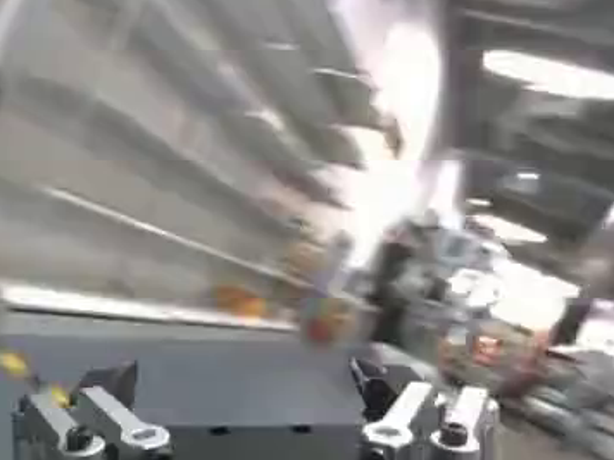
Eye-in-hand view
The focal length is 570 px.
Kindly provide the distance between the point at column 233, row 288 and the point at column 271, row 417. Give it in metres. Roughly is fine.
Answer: Approximately 1.5 m
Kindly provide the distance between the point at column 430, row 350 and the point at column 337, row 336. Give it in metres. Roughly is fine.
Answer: Approximately 0.9 m
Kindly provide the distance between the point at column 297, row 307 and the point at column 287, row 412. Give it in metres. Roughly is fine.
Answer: Approximately 2.5 m
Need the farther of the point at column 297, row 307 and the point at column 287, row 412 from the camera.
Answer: The point at column 297, row 307
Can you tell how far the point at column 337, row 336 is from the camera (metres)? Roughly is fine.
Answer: Approximately 5.6 m
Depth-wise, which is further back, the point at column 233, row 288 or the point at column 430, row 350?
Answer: The point at column 430, row 350
